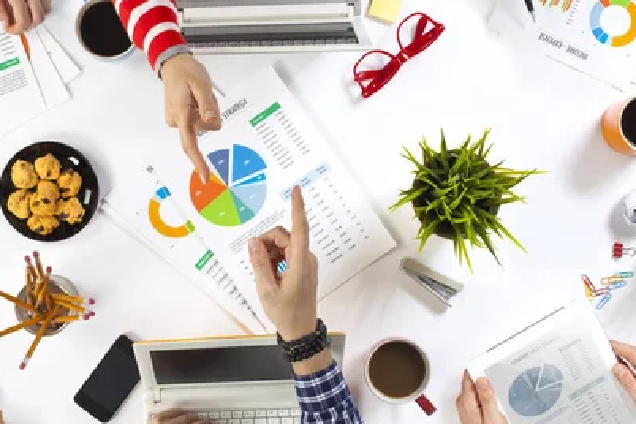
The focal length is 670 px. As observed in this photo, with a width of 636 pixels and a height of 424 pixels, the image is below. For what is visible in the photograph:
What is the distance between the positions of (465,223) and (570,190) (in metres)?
0.28

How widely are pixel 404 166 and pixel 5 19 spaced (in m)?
0.75

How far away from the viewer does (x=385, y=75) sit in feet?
3.87

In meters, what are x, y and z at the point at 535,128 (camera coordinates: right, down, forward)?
(0.38, -0.15, 1.20)

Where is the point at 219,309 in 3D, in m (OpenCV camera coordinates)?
(-0.18, 0.17, 1.19)

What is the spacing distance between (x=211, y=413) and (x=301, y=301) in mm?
325

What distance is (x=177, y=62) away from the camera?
1.00 meters

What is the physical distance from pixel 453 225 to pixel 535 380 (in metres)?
0.34

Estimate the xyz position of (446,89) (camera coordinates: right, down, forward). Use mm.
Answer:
(226, -216, 1200)

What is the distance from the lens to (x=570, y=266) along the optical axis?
1201mm

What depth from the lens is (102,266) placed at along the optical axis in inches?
46.4

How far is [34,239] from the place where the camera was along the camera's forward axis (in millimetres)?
1146

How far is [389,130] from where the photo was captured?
3.93 ft

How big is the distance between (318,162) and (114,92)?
39 cm

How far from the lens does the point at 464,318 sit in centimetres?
119

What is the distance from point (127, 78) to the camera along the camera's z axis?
118cm

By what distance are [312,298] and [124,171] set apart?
435 millimetres

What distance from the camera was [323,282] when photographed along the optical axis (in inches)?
46.4
